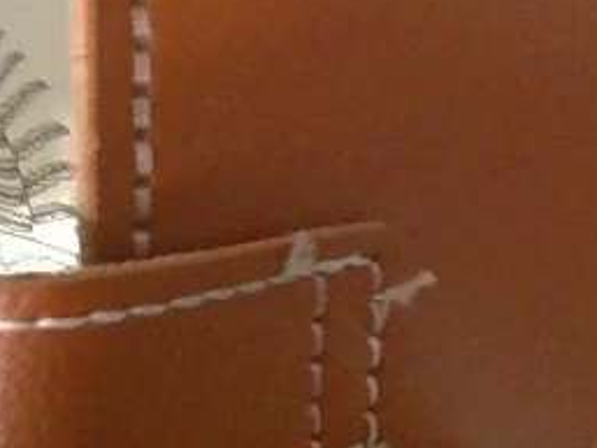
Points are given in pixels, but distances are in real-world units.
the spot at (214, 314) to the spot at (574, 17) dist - 5.2 centimetres
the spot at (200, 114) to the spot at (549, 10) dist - 4.2 centimetres
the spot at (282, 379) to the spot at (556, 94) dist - 4.3 centimetres
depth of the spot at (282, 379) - 6.7 centimetres
